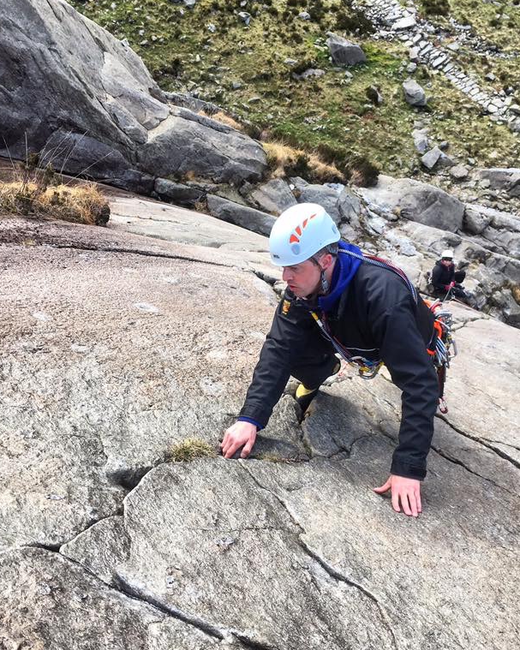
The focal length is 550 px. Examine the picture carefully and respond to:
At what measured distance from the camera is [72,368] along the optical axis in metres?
3.94

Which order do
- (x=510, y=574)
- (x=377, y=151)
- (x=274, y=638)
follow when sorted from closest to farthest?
(x=274, y=638) < (x=510, y=574) < (x=377, y=151)

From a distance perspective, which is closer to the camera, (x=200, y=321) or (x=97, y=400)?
(x=97, y=400)

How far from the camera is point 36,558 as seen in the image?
2528mm

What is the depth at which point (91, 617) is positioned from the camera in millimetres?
2370

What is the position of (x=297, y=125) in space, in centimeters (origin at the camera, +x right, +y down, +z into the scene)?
(169, -896, 2419)

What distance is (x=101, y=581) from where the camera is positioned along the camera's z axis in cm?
256

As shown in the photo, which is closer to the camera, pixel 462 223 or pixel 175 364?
pixel 175 364

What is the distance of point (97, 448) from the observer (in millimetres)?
3297

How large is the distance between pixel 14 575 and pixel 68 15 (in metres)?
13.3

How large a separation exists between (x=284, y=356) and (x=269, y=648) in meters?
1.70

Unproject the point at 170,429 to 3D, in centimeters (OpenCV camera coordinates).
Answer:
(-60, 69, 367)

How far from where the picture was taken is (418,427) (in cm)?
333

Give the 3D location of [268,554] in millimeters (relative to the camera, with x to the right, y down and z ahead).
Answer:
(44, 1209, 2976)

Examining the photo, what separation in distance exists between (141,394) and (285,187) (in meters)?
11.9

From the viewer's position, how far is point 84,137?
450 inches

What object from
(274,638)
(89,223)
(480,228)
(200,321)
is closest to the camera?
(274,638)

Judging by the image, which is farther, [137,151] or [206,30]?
[206,30]

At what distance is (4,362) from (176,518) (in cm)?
170

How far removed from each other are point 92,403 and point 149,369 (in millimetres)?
651

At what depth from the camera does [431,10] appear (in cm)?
2846

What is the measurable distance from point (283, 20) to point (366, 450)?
28283mm

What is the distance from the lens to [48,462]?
307 centimetres
